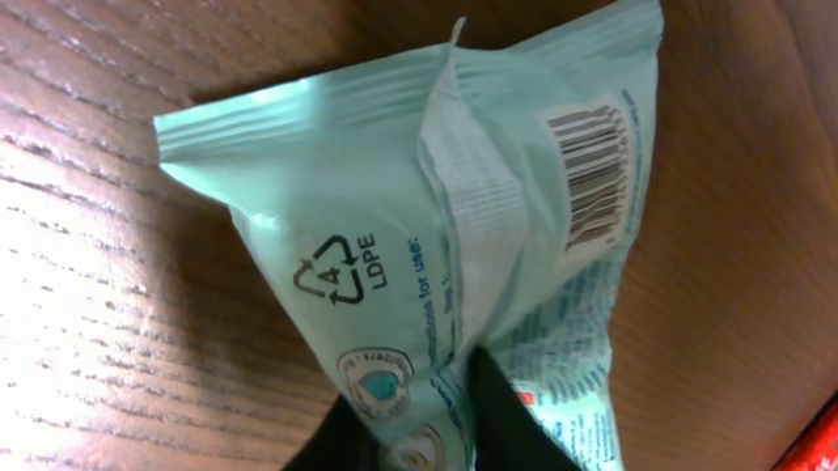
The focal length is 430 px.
> does the gripper's pointing line pass within 2 cm of the wipes pack @ <426, 175>
Return JSON.
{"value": false}
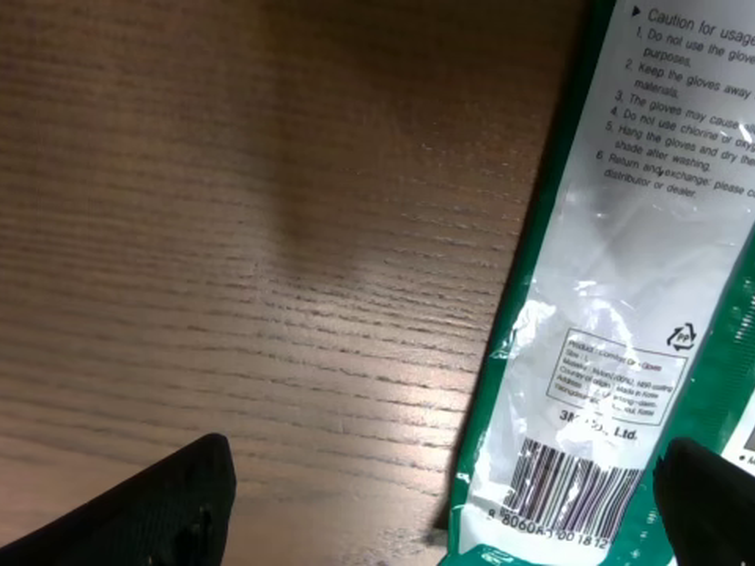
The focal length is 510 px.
> does the gripper's pointing line pass within 4 cm of the barcode @ <570, 496>
Return JSON.
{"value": false}
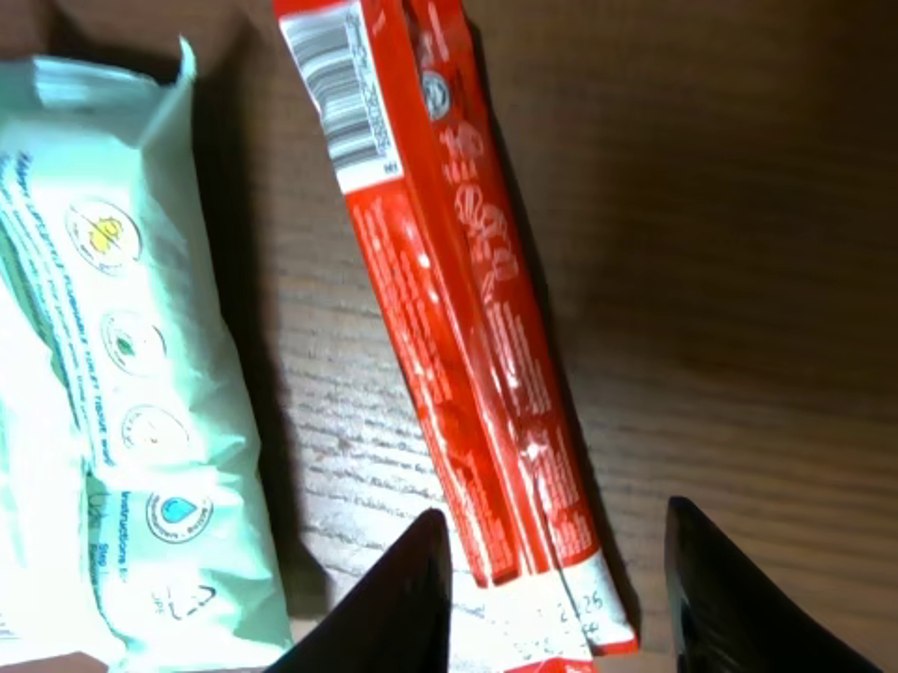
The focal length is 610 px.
> does the gripper's pointing line pass within 4.1 cm of the slim red stick packet @ <384, 49>
Return JSON.
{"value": false}
